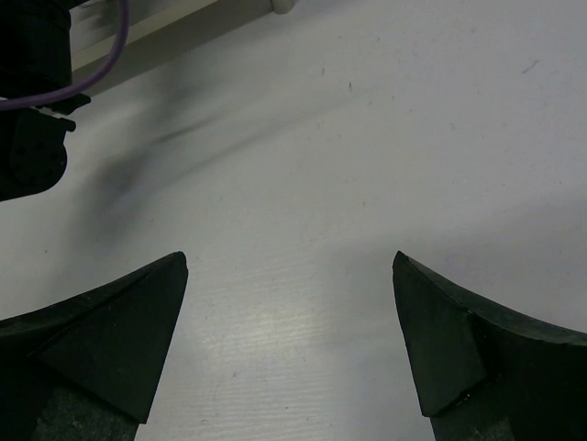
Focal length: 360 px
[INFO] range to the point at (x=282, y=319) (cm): 27.2
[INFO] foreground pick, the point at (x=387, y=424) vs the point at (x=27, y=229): point at (x=387, y=424)
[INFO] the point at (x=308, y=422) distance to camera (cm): 23.9
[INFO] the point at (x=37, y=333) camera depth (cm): 6.9
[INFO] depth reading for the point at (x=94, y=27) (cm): 37.9
